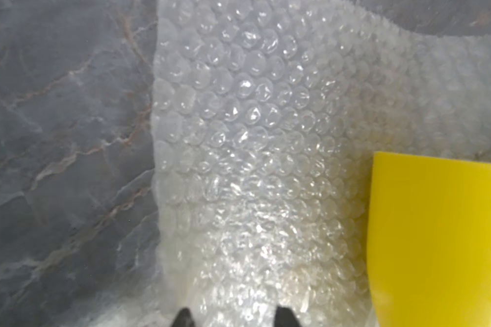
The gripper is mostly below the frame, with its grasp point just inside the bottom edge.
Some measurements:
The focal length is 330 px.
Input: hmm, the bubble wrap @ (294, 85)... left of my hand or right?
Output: right
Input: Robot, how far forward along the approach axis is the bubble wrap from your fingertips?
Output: 7.7 centimetres
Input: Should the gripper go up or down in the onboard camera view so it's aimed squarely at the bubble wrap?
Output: up
